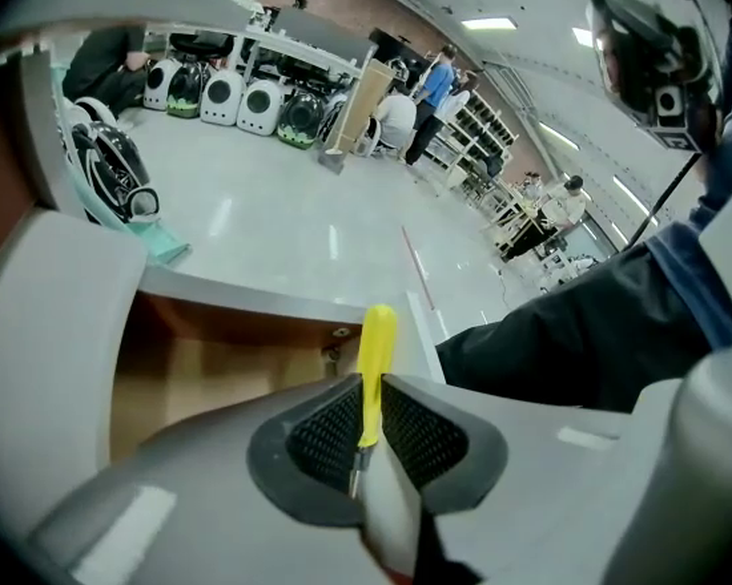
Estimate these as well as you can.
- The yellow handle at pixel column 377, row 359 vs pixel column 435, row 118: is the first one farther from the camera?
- nope
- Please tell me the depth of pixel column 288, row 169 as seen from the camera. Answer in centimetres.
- 118.0 cm
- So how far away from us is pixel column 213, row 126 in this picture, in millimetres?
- 1018 mm
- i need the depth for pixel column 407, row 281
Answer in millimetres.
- 1199 mm
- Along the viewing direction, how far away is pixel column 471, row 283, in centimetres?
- 161.5 cm
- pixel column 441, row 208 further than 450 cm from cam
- nope
